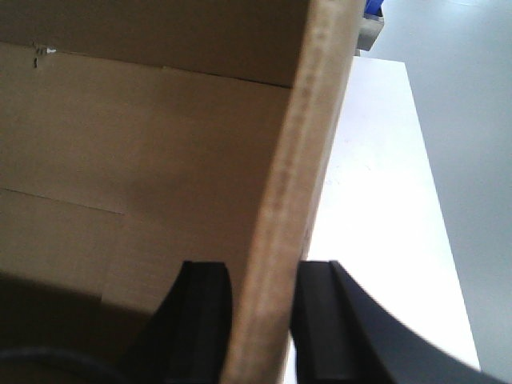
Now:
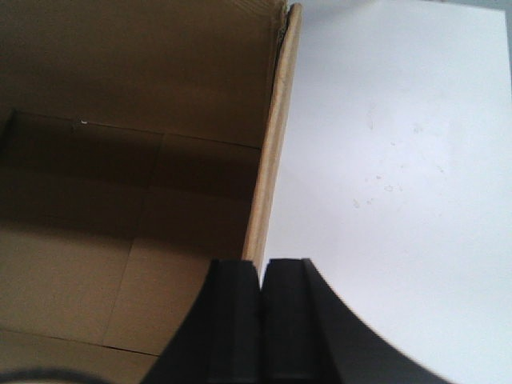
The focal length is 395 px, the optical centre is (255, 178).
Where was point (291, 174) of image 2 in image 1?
hidden
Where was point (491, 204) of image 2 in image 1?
[410, 192]
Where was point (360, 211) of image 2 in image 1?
hidden
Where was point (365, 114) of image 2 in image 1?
hidden
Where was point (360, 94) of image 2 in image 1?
hidden
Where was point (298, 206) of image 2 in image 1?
hidden
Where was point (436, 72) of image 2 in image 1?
[357, 101]
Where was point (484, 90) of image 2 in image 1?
[395, 114]
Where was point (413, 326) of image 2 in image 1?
hidden
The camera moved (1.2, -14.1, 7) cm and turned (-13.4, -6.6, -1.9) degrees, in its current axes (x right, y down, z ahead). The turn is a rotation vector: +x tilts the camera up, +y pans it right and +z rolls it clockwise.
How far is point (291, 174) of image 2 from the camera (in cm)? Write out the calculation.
Match in image 1: hidden, so can't triangulate
Estimated depth ≈ 50.9 cm
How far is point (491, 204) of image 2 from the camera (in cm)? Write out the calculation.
Match in image 1: (410, 192)
Lens distortion: small
With the camera's turn undone = (410, 192) rotated by (13.4, 6.6, 1.9) degrees = (470, 103)
Disparity in y = 103 − 204 = -101 px
Pixels from centre = 103 − 178 = -75 px
Depth = (focal length × move down − pixels from centre × move ahead) / disparity = (395 × (-14.1) − (-75) × 7) / (-101) = (-5569.5 − (-525)) / (-101) = -5044.5 / (-101) = 49.9 cm
